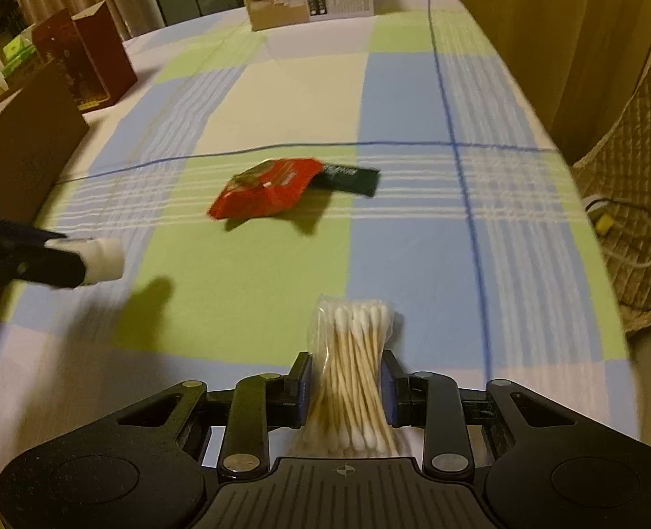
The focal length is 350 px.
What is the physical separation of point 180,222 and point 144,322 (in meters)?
0.08

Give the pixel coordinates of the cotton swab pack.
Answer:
[354, 370]

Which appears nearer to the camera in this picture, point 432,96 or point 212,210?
point 212,210

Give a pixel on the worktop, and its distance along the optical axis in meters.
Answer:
[408, 89], 0.282 meters

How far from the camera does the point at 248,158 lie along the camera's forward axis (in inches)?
10.24

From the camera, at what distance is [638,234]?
0.47 m

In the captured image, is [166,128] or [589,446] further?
[166,128]

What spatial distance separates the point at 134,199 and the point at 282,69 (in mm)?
203

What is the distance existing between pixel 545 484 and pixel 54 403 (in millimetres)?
262

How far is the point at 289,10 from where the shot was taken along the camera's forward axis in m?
0.40

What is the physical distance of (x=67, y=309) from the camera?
0.21m

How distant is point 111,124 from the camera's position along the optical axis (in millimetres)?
346

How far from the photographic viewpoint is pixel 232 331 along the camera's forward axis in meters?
0.18

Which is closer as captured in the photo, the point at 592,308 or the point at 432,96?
the point at 592,308

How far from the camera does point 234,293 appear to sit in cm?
19.7

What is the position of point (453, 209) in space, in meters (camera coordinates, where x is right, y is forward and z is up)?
(0.079, 0.206, 0.034)

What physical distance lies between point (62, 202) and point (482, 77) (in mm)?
436

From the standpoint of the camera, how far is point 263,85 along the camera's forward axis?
32.0cm

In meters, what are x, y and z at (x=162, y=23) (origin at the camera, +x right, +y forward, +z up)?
(-0.784, 1.265, 1.154)

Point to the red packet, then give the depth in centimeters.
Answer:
(266, 189), 20.3 centimeters
